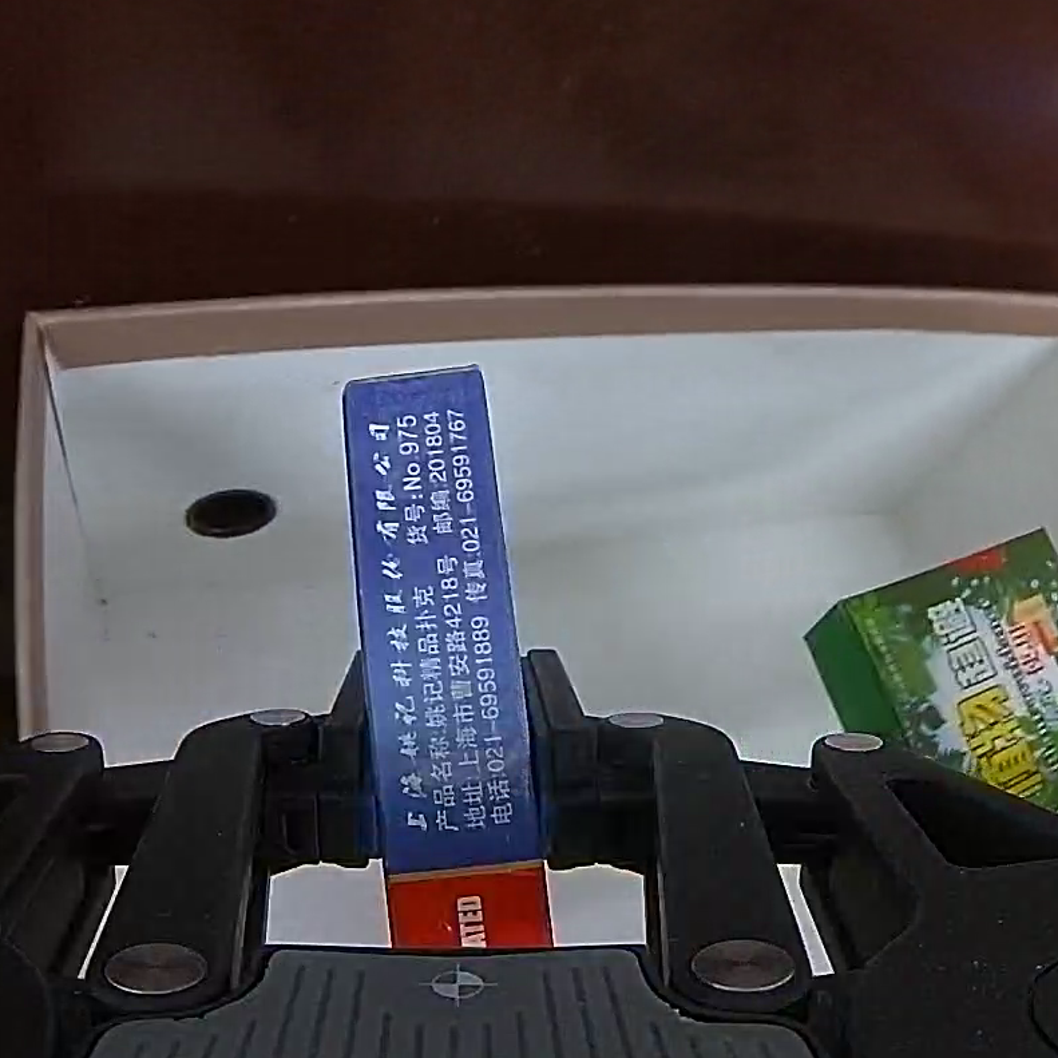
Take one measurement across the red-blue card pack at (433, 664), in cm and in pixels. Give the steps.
Real span ~ 1.8 cm
Edges: (363, 672), (518, 655)
Apparent span = sqrt((518 - 363)**2 + (672 - 655)**2) = 156 px
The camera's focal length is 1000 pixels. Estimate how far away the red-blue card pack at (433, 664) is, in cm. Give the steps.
Distance from the camera = focal length * real span / apparent span = 1000 * 1.8 / 156 = 11.5 cm
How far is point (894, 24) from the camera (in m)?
0.150
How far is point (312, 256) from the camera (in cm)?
17.2
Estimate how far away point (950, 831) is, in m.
0.079
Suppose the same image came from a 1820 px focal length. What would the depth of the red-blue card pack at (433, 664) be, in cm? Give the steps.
Distance from the camera = focal length * real span / apparent span = 1820 * 1.8 / 156 = 21.0 cm
